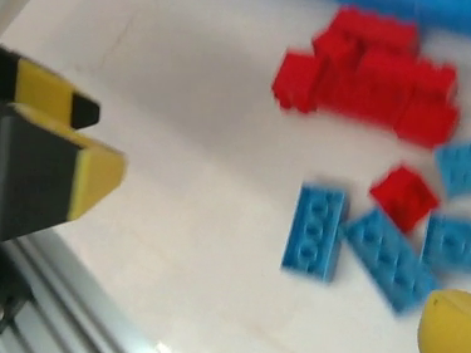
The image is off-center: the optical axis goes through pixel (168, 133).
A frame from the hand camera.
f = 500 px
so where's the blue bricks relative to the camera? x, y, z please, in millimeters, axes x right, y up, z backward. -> (102, -68, -343)
